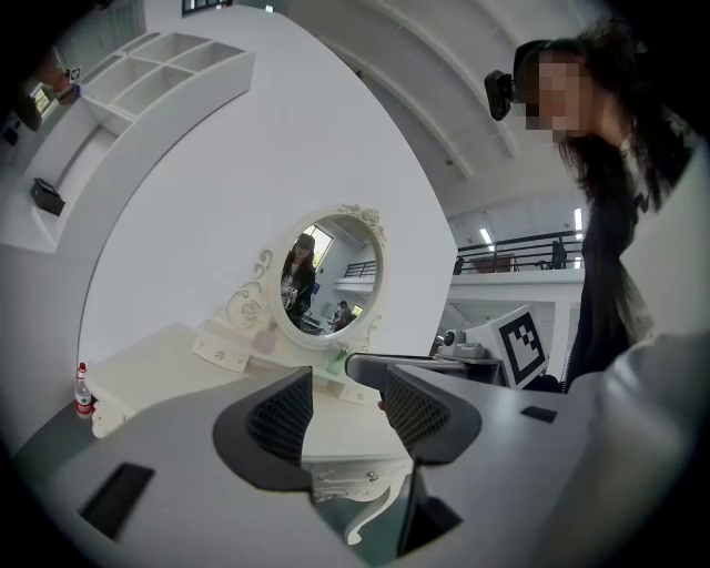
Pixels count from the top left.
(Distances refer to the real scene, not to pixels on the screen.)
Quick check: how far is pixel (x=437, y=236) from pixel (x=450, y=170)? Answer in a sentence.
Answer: Measured in 3D, the distance from pixel (x=437, y=236) to pixel (x=450, y=170) is 439.1 cm.
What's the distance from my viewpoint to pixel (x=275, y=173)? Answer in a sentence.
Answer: The distance between the lens and pixel (x=275, y=173) is 60.6 cm.
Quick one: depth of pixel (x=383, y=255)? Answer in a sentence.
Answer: Pixel (x=383, y=255) is at a depth of 83.4 cm.
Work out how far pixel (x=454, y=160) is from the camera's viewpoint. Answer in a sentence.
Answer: From the viewpoint of this photo, pixel (x=454, y=160) is 356.7 cm away.
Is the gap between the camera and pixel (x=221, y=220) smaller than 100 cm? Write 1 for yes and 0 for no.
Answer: 1
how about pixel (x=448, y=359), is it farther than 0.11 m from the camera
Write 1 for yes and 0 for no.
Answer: 1
